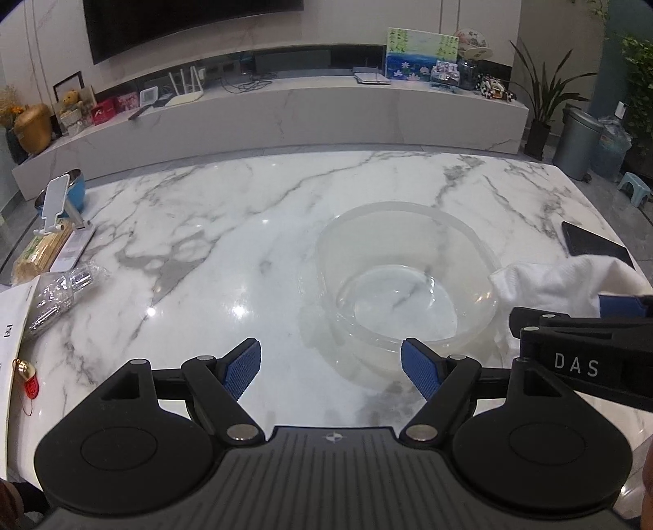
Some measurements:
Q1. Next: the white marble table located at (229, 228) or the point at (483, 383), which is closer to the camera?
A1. The point at (483, 383)

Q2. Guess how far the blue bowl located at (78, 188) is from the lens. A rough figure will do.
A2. Approximately 0.44m

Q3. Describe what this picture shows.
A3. A black gripper with blue pads is held over a white marble table with a clear bowl, a white cloth and a few packaged items, with a long low stone ledge and a plant in the background.

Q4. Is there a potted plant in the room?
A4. Yes, near the bin.

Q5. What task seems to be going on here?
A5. The gripper seems to be getting ready to handle something on the tabletop, perhaps the bowl or the white cloth.

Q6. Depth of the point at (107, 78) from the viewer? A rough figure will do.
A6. Approximately 1.21m

